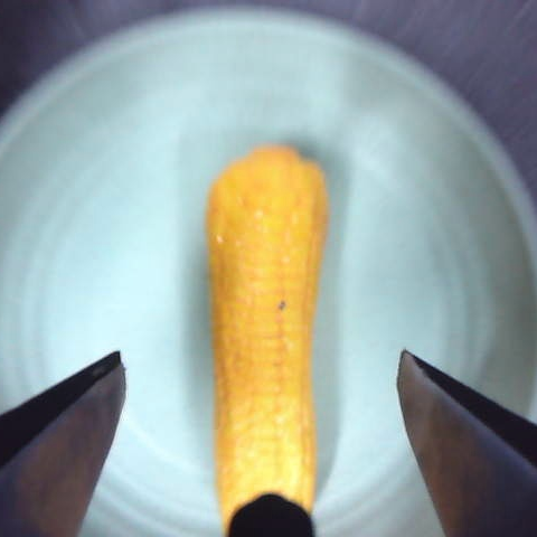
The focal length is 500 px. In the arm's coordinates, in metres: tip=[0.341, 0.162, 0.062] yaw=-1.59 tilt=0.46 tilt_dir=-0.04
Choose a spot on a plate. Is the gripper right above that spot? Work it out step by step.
Plate: pixel (43, 256)
Where the gripper would land: (261, 357)
Offset right in the picture ~ -0.081 m
Offset up in the picture ~ 0.032 m
Picture right, in the arm's axes = (cos(yaw), sin(yaw)) = (cos(-1.59), sin(-1.59)) = (-0.019, -1.000)
Picture up, in the arm's axes = (-sin(yaw), cos(yaw)) = (1.000, -0.019)
Move = offset right * picture right + offset up * picture up = -0.081 * (-0.019, -1.000) + 0.032 * (1.000, -0.019) = (0.034, 0.080) m
Goal = tip + move = (0.341, 0.162) + (0.034, 0.080) = (0.375, 0.242) m
Length of the move = sqrt(0.034**2 + 0.080**2) = 0.087 m
Lined up (within 0.02 m)? 0.087 >= 0.02, so no
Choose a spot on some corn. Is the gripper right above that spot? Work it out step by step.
Corn: pixel (261, 376)
Where the gripper would land: (261, 357)
Offset right in the picture ~ 0.000 m
Offset up in the picture ~ -0.006 m
Picture right, in the arm's axes = (cos(yaw), sin(yaw)) = (cos(-1.59), sin(-1.59)) = (-0.019, -1.000)
Picture up, in the arm's axes = (-sin(yaw), cos(yaw)) = (1.000, -0.019)
Move = offset right * picture right + offset up * picture up = 0.000 * (-0.019, -1.000) + (-0.006) * (1.000, -0.019) = (-0.006, 0.000) m
Goal = tip + move = (0.341, 0.162) + (-0.006, 0.000) = (0.335, 0.162) m
Length of the move = sqrt((-0.006)**2 + 0.000**2) = 0.006 m
Lined up (within 0.02 m)? 0.006 < 0.02, so yes
